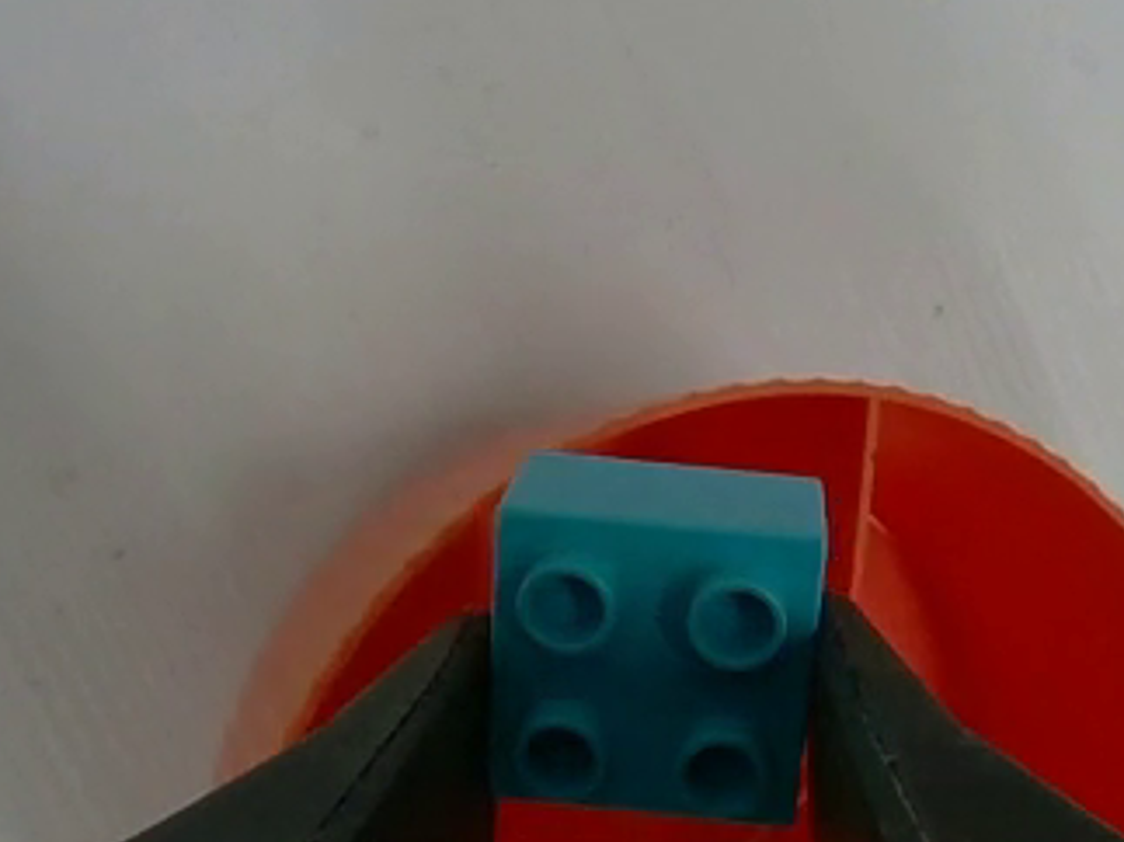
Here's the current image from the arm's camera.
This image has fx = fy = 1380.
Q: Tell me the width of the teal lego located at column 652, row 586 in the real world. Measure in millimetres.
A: Approximately 30 mm.
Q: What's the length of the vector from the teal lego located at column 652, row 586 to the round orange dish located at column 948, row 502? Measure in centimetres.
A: Approximately 10.0 cm.
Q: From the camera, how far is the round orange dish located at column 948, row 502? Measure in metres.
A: Approximately 0.219 m.
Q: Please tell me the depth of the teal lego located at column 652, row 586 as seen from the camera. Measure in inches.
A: Approximately 5.1 in.
